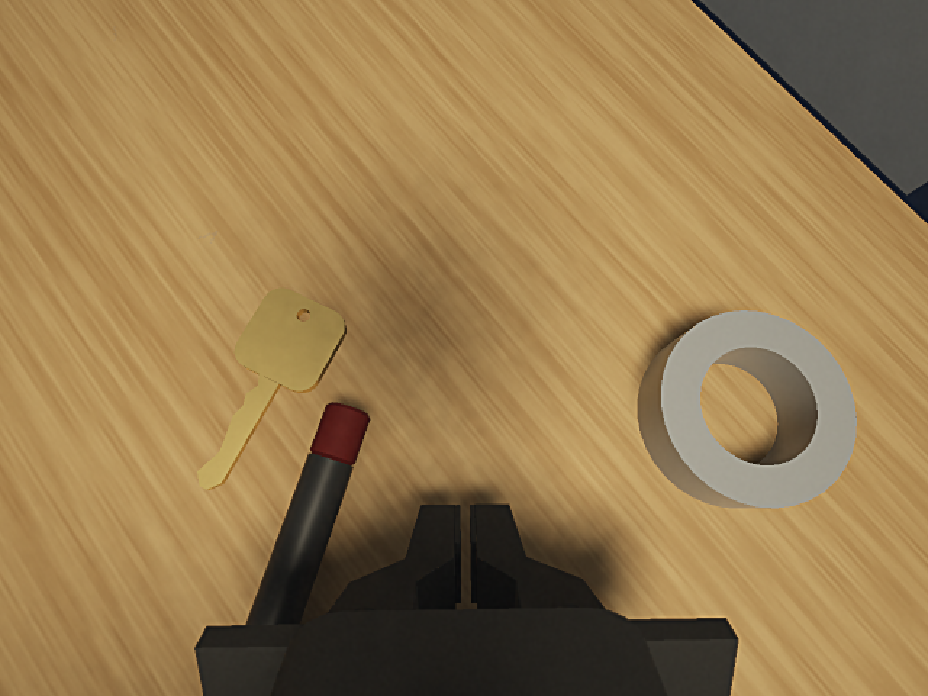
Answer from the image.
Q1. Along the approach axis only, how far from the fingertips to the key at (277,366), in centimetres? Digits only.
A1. 3.2

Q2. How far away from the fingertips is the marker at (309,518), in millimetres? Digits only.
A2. 40

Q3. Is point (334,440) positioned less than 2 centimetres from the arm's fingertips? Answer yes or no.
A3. No.

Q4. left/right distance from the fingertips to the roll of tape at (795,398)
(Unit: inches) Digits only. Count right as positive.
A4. 3.7

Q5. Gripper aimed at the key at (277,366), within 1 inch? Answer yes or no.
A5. No.

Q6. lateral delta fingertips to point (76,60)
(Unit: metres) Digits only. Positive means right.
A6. -0.129

